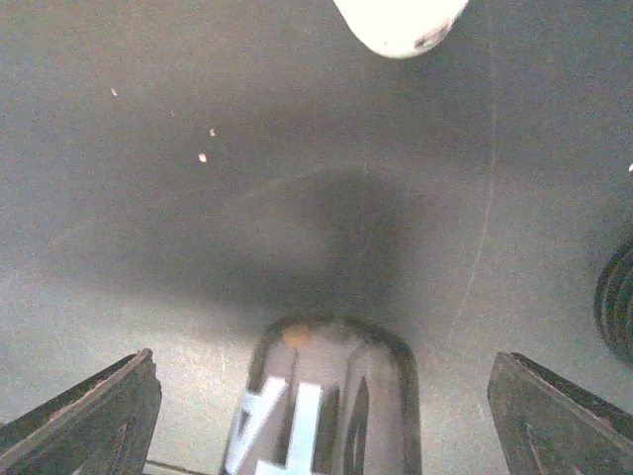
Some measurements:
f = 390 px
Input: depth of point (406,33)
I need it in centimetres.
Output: About 16.8 cm from the camera.
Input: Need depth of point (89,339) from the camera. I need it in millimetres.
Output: Around 293 mm.
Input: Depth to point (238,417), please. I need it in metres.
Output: 0.138 m or so.
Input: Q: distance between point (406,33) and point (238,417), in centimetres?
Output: They're about 17.0 cm apart.
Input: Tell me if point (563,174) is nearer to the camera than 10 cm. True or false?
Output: False.
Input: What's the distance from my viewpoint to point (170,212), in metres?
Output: Roughly 0.265 m.
